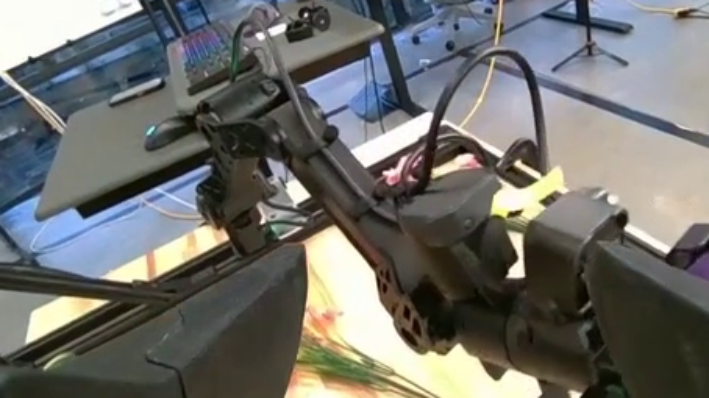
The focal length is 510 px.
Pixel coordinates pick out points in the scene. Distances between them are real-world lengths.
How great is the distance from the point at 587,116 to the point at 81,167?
2083 mm

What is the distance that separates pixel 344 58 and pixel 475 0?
2982mm

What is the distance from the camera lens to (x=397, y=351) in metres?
0.568

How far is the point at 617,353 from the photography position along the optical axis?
0.091 m

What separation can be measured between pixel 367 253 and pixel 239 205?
1.139ft

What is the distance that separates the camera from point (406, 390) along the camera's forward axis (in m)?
0.522

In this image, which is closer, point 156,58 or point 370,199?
point 370,199

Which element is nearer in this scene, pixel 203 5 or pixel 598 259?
pixel 598 259

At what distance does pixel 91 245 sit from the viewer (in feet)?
9.140

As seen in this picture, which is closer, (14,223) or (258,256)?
(258,256)

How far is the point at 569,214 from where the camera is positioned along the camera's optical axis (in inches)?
9.52

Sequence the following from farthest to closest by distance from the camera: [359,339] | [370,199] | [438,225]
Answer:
[359,339] > [370,199] > [438,225]

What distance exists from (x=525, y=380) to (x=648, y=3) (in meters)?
3.405

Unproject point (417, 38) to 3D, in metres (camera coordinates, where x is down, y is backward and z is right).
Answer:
(-1.200, -3.707, 0.477)

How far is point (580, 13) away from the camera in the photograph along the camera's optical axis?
10.020 feet

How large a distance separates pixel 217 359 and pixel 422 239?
23.2 cm

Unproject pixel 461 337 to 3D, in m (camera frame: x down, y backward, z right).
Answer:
(0.091, -0.330, 0.071)

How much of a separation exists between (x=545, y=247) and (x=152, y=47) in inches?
130.35

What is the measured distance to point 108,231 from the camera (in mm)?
2855

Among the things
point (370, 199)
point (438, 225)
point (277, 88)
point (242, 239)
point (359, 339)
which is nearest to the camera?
point (438, 225)

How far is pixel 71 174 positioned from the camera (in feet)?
3.772

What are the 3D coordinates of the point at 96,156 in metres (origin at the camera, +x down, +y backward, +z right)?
(-0.095, -1.181, -0.569)

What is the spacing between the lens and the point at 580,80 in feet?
8.517
